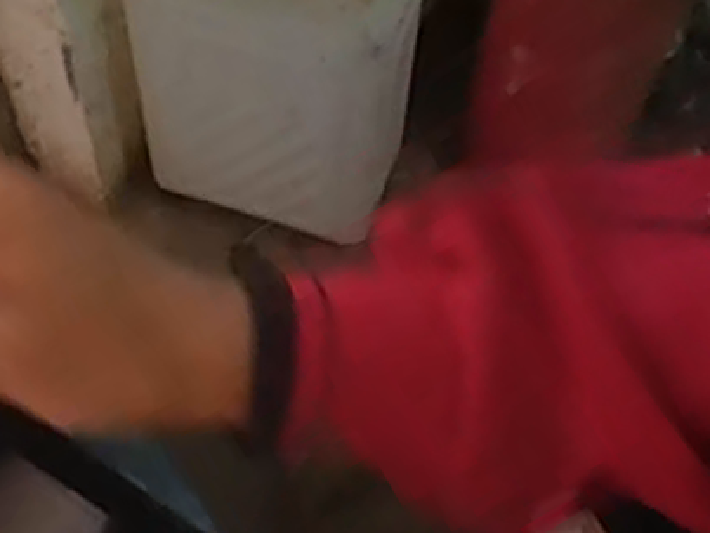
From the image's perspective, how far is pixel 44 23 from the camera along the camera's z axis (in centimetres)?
79.9

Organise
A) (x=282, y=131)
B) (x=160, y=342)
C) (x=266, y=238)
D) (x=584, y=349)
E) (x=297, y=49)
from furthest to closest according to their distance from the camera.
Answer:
1. (x=266, y=238)
2. (x=282, y=131)
3. (x=297, y=49)
4. (x=584, y=349)
5. (x=160, y=342)

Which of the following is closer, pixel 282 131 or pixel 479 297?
pixel 479 297

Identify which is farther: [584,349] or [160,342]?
[584,349]

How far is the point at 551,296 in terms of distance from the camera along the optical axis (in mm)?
299

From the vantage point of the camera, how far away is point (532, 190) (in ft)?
1.00

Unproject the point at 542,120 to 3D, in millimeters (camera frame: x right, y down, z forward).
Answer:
(165, -131, 945)

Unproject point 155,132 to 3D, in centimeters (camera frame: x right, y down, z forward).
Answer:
(-19.1, -12.7, 97.8)

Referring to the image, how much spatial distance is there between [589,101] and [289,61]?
0.27 m

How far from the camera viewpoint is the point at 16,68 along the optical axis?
87.9 centimetres

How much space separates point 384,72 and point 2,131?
0.39 m

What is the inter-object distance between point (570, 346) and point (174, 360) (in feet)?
0.36

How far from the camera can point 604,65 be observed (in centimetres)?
89.1

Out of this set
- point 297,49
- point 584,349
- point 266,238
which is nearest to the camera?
point 584,349

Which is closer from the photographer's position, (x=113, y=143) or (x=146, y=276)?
(x=146, y=276)

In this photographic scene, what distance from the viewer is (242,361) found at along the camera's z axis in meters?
0.28

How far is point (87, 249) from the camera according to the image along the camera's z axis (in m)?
0.26

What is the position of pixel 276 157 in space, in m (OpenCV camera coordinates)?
(-0.071, -0.099, 0.936)

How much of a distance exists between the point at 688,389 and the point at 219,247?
763 millimetres

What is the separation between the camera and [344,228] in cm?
100.5

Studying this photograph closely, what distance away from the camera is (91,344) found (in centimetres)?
26.1

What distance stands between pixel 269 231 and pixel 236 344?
755 mm

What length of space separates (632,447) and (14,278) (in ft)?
0.58
